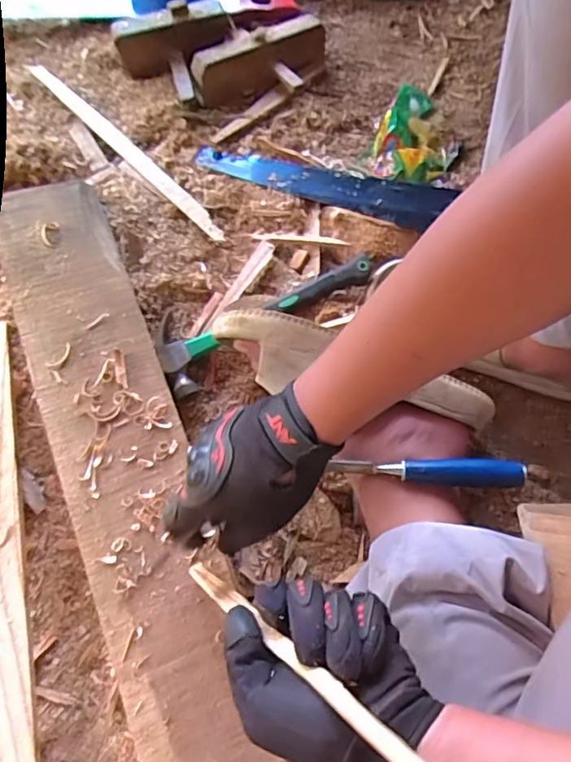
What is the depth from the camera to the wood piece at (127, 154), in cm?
67.0
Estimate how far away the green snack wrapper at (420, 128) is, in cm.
70.1
